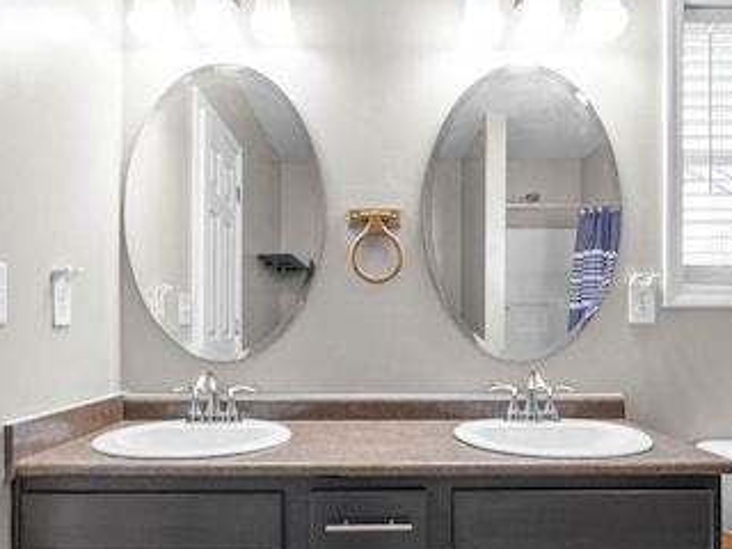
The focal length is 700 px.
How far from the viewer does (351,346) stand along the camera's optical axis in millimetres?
2066

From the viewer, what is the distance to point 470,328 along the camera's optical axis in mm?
2053

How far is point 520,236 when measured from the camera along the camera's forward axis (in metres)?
2.06

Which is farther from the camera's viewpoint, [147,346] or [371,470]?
[147,346]

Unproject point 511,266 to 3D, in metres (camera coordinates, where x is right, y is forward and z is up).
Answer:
(0.43, 2.06, 0.02)

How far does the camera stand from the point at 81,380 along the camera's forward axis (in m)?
1.80

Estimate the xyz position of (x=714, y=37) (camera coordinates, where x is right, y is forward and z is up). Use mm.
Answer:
(1051, 2119, 707)

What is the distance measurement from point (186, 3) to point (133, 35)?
182mm

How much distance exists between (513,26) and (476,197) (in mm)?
521

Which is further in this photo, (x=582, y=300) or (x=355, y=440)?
(x=582, y=300)

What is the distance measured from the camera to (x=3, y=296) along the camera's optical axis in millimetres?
1417

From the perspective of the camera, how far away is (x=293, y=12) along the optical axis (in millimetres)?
2122

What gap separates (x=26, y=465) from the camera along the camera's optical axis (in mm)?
1467

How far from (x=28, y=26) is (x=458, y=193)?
1.17 metres

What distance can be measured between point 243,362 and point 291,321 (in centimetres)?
19

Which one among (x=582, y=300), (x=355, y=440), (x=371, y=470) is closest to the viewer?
(x=371, y=470)

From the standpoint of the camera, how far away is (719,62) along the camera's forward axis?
2116mm

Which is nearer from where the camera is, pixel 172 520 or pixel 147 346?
pixel 172 520

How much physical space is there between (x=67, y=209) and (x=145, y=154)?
1.35 ft

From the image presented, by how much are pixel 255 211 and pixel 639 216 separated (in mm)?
1144

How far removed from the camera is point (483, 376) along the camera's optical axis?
6.74ft

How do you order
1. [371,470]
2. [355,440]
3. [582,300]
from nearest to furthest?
[371,470] < [355,440] < [582,300]

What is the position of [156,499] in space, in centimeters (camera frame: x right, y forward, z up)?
(-45, 147, -48)
